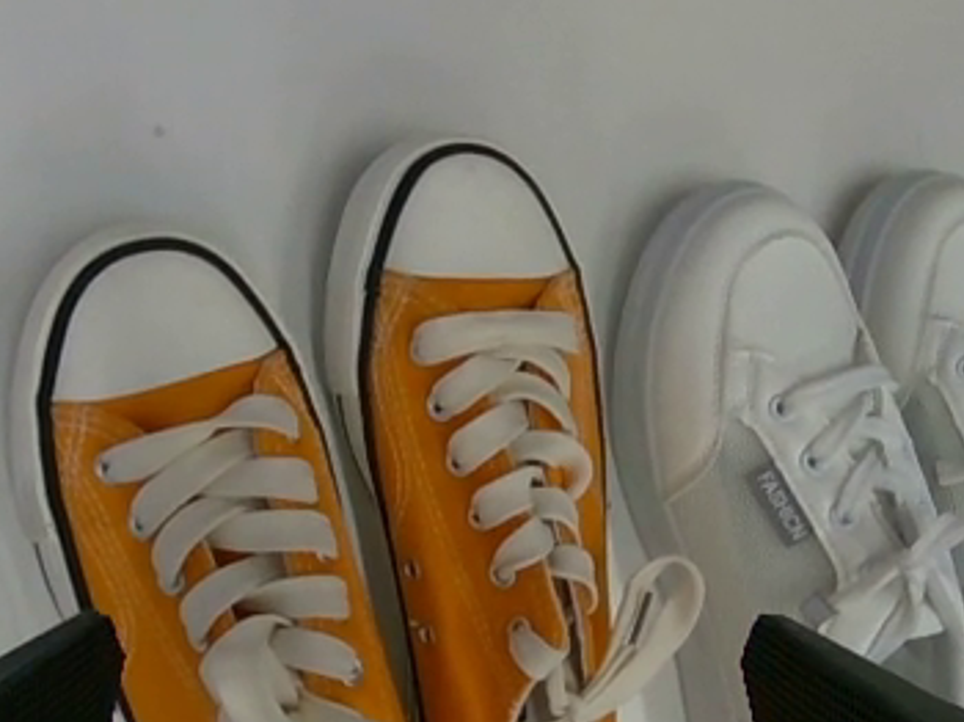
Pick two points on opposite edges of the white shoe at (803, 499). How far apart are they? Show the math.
Actual size ≈ 9.3 cm
Edges: (644, 543), (918, 468)
Apparent size = √((918 - 644)² + (543 - 468)²) = 284 px
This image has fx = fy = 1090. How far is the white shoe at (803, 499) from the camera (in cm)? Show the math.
Distance from the camera = focal length × actual size / apparent size = 1090 × 9.3 / 284 = 35.7 cm
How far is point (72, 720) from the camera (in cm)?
13.2
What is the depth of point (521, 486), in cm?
30.7
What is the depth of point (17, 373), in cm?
29.9
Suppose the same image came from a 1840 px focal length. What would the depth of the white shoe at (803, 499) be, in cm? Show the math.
Distance from the camera = focal length × actual size / apparent size = 1840 × 9.3 / 284 = 60.3 cm
